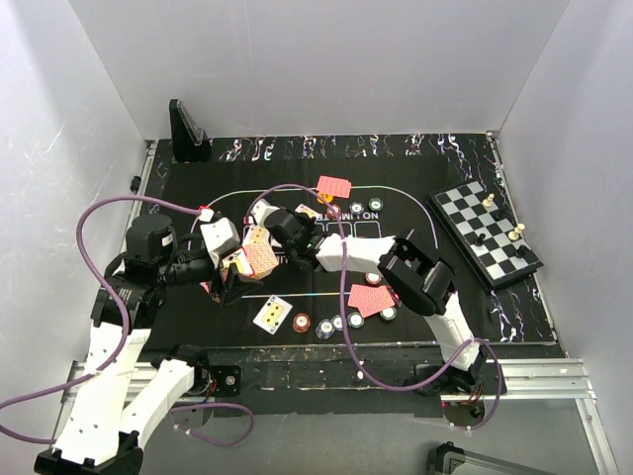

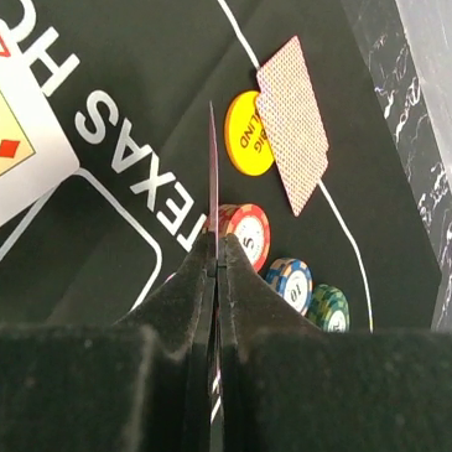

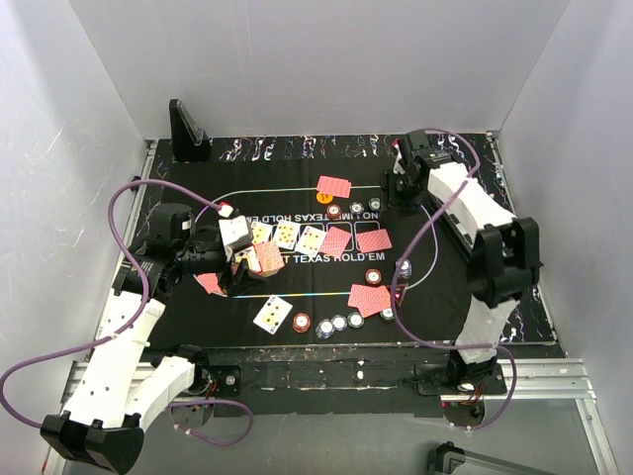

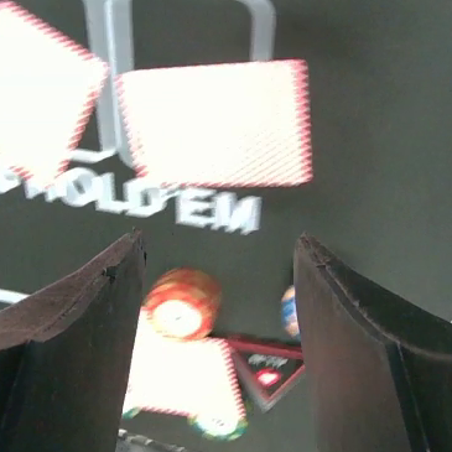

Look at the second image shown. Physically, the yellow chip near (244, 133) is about 48 mm in length.
